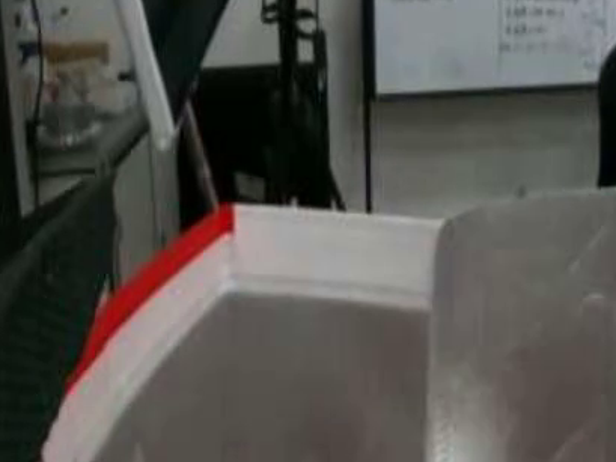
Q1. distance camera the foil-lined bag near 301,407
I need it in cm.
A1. 34.2 cm

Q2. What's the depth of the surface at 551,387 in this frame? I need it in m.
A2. 0.345 m

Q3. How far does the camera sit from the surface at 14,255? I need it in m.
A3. 0.097 m

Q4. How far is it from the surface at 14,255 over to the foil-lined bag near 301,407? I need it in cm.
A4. 25.5 cm

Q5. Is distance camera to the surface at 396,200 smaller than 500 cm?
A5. Yes

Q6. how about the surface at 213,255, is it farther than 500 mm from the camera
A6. No

